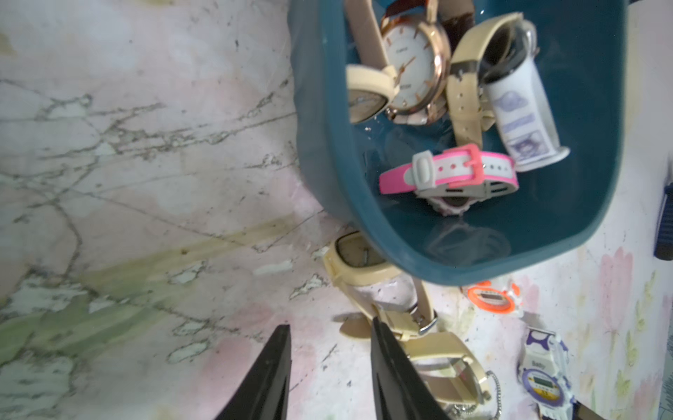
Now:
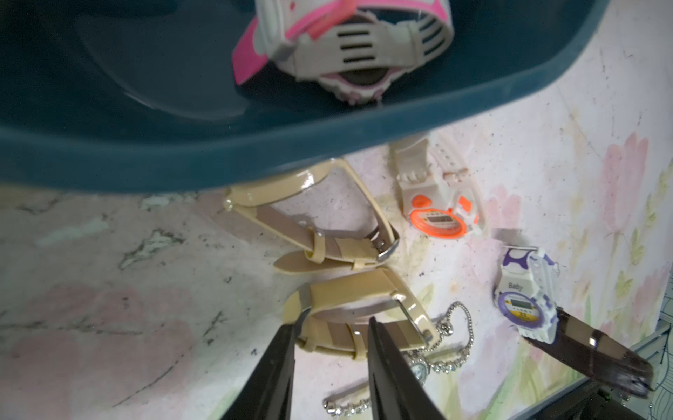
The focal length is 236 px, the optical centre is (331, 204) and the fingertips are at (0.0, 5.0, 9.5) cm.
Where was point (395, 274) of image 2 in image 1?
[458, 338]
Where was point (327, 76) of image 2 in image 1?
[434, 198]
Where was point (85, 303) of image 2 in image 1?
[265, 319]
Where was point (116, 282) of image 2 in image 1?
[285, 308]
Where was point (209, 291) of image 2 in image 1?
[333, 325]
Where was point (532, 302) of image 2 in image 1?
[554, 381]
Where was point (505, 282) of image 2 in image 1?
[529, 360]
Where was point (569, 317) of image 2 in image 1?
[580, 406]
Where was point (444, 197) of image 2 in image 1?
[500, 282]
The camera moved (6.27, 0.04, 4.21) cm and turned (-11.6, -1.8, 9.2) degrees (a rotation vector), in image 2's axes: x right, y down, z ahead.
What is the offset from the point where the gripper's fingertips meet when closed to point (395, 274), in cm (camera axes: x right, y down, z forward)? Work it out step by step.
In image 1: (458, 338)
Lens distortion: small
Corrected for the turn = (458, 338) rotated by (11.6, 1.8, -9.2) degrees = (472, 262)
Shift in x = 472 − 395 = 77 px
Pixels from centre = 472 − 331 = 141 px
Depth = (focal length × move right − pixels from centre × move ahead) ÷ shift = (236 × 6.27 − 141 × 4.21) ÷ 77 = (1479.72 − 593.61) ÷ 77 = 886.11 ÷ 77 = 11.5 cm
Right of the camera ≈ 3.1 cm
Down from the camera ≈ 3.2 cm
Offset = (right, down, depth) − fingertips = (3.1, 3.2, 11.5) − (0.0, 5.0, 9.5) = (3.1, -1.8, 2.0) cm
Is that point where the fingertips would close? no
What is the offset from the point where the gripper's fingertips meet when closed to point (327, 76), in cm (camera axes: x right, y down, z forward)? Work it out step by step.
In image 1: (434, 198)
Lens distortion: small
Corrected for the turn = (434, 198) rotated by (11.6, 1.8, -9.2) degrees = (440, 131)
Shift in x = 440 − 327 = 113 px
Pixels from centre = 440 − 331 = 109 px
Depth = (focal length × move right − pixels from centre × move ahead) ÷ shift = (236 × 6.27 − 109 × 4.21) ÷ 113 = (1479.72 − 458.89) ÷ 113 = 1020.83 ÷ 113 = 9.0 cm
Right of the camera ≈ -0.2 cm
Down from the camera ≈ -4.6 cm
Offset = (right, down, depth) − fingertips = (-0.2, -4.6, 9.0) − (0.0, 5.0, 9.5) = (-0.2, -9.6, -0.5) cm
Is that point where the fingertips would close? no
